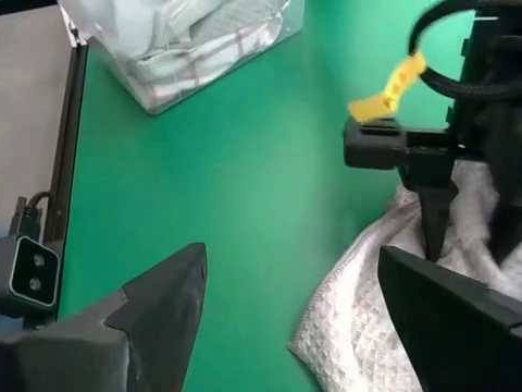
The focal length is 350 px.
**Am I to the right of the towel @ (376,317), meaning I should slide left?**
no

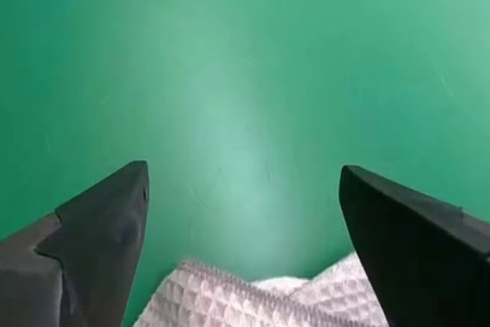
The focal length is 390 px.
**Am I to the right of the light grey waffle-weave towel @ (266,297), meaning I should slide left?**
no

